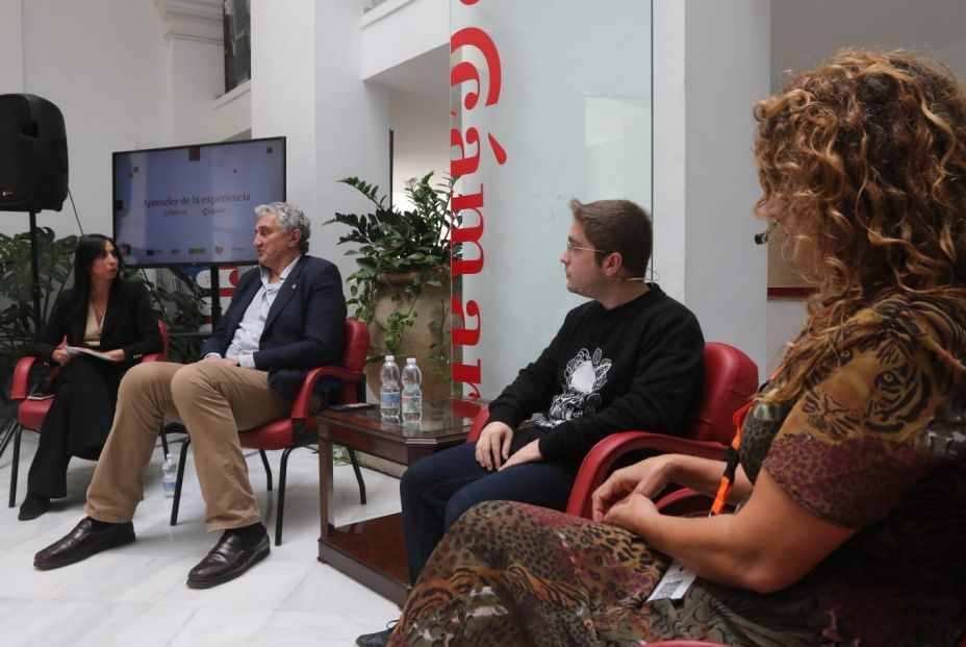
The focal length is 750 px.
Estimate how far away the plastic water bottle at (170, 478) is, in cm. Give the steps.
Endpoints: (170, 453), (168, 497)
True span ≈ 20.9 cm
Span in pixels = √((170 - 168)² + (497 - 453)²) = 44 px
Distance from the camera = focal length × true span / span in pixels = 750 × 20.9 / 44 = 356.2 cm
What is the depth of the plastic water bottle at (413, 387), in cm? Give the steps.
Endpoints: (412, 357), (411, 424)
True span ≈ 22.5 cm
Span in pixels = √((412 - 411)² + (424 - 357)²) = 67 px
Distance from the camera = focal length × true span / span in pixels = 750 × 22.5 / 67 = 251.9 cm
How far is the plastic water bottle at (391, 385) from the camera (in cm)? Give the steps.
Endpoints: (390, 355), (389, 424)
True span ≈ 23.6 cm
Span in pixels = √((390 - 389)² + (424 - 355)²) = 69 px
Distance from the camera = focal length × true span / span in pixels = 750 × 23.6 / 69 = 256.5 cm
